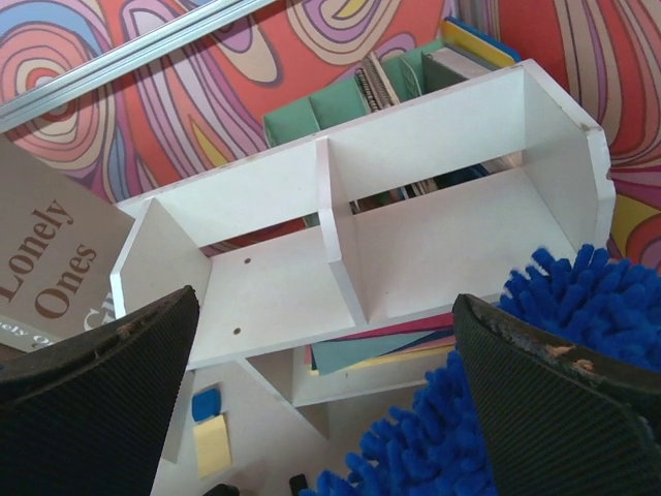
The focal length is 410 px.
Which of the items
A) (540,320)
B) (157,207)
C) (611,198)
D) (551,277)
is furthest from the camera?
(157,207)

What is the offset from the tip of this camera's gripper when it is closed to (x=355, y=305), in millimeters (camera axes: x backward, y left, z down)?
(-194, -24, 27)

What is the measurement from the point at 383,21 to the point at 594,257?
1.756ft

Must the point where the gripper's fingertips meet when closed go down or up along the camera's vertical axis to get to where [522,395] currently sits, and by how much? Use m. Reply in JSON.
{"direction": "down", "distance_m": 0.017}

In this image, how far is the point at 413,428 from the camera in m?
0.21

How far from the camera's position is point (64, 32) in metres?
0.56

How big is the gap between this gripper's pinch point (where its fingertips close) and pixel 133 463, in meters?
0.08

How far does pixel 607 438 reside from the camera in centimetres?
6.8

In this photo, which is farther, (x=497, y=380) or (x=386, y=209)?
(x=386, y=209)

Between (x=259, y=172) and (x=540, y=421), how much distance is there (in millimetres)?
353

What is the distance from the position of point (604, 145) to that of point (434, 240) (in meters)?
0.17

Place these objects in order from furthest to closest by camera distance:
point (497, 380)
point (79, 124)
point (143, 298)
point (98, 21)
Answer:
point (79, 124)
point (98, 21)
point (143, 298)
point (497, 380)

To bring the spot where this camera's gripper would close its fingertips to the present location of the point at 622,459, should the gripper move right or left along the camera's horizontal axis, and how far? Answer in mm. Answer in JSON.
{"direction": "right", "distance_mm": 49}

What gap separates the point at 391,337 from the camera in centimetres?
47.5

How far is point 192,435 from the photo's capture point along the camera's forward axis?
63.5cm

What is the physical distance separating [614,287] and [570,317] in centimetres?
2.5

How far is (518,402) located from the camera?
9.9 cm

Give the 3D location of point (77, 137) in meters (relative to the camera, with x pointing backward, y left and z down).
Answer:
(-0.656, 0.406, -0.185)

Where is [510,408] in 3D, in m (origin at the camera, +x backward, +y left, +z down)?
(-0.104, -0.046, 0.040)

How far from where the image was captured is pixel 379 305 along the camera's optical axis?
371 millimetres

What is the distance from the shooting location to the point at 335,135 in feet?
1.24

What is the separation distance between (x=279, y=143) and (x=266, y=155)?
305 mm

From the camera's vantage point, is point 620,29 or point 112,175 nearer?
point 620,29

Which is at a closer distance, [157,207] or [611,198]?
[611,198]

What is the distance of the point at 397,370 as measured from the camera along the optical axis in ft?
1.51

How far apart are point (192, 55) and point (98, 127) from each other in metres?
0.20

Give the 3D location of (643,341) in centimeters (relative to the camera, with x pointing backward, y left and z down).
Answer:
(-18.2, -14.1, 4.0)
